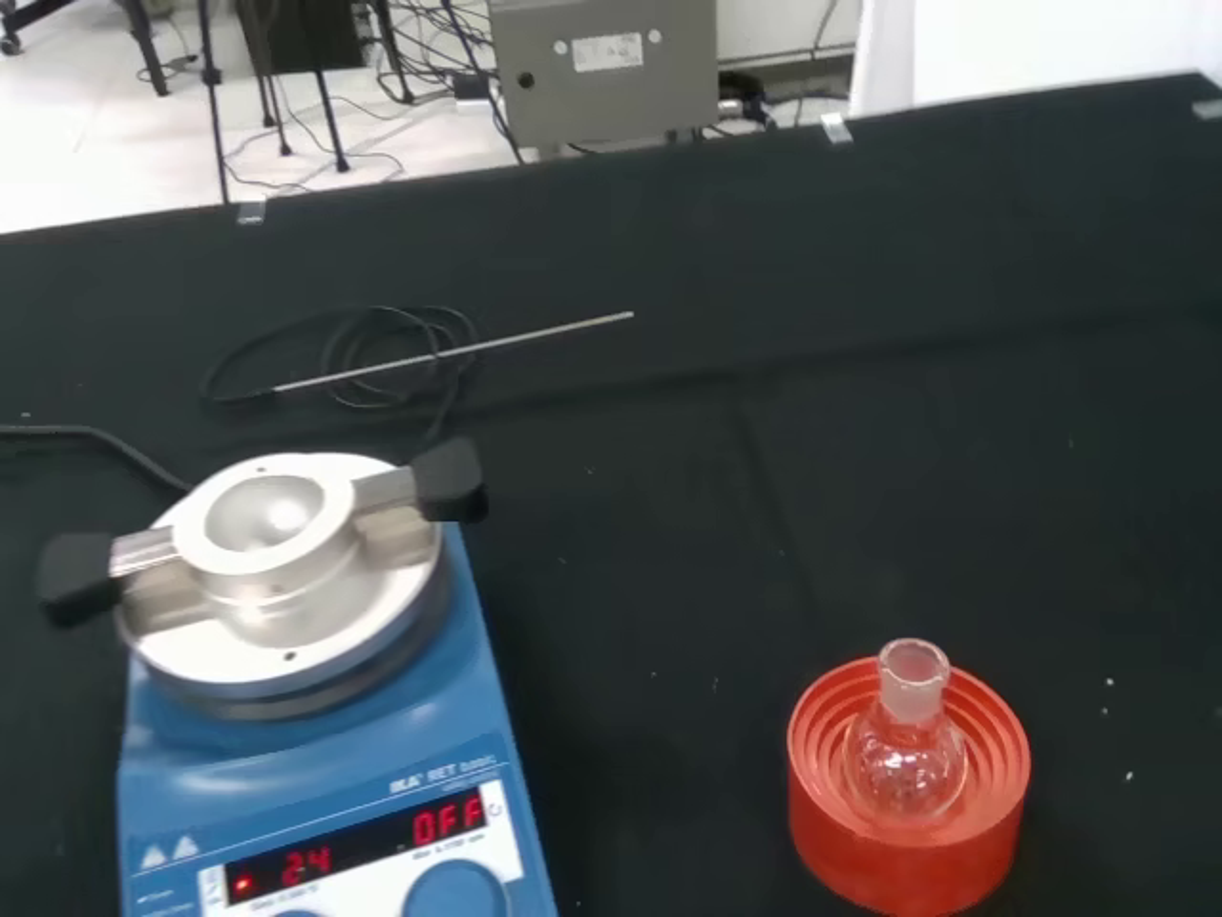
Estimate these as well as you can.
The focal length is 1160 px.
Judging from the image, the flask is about 0.075 metres long.
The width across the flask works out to 0.044 metres.
